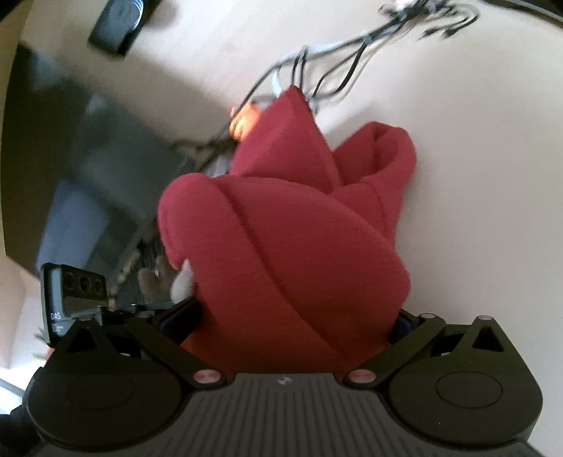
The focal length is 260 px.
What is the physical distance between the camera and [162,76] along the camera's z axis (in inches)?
13.65

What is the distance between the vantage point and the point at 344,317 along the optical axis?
0.318 feet

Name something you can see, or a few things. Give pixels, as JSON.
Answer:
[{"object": "table", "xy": [475, 176]}]

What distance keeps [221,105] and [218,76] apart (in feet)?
0.187

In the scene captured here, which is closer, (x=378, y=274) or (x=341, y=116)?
(x=378, y=274)

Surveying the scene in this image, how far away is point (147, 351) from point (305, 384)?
4.9cm

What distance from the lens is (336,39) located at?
30.7 centimetres

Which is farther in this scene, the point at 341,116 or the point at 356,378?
the point at 341,116

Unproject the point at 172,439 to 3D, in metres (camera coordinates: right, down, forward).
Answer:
(-0.021, 0.037, 0.037)

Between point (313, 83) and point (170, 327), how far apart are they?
0.385m

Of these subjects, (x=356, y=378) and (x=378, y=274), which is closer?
(x=356, y=378)

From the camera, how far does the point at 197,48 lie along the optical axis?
0.317 m

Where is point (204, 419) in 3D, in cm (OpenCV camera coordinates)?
(-1.6, 3.5, 4.3)

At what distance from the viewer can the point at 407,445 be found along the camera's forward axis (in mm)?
36

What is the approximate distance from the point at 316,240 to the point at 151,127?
0.471 metres

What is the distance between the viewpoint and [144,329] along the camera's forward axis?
0.259ft

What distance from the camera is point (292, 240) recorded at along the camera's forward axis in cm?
9.9

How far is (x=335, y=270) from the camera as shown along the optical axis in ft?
0.317
